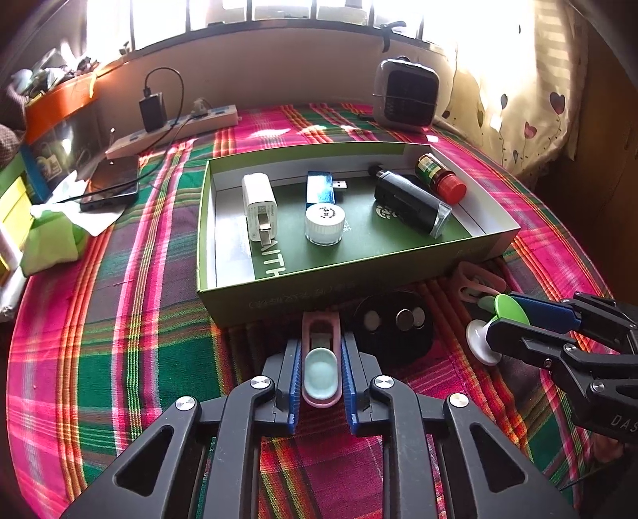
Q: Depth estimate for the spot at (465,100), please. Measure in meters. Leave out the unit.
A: 0.453
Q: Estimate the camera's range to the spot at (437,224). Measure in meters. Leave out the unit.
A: 0.171
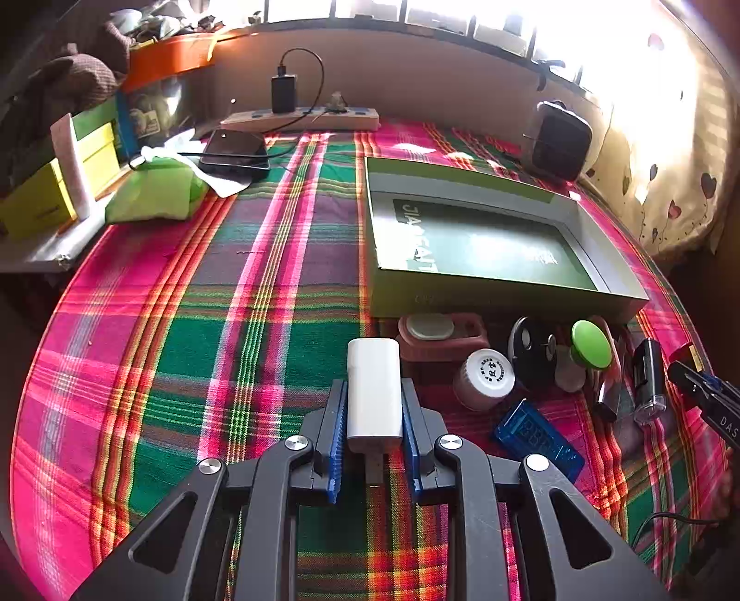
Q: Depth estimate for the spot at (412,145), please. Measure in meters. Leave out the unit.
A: 0.353
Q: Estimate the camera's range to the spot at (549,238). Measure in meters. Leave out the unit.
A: 0.238
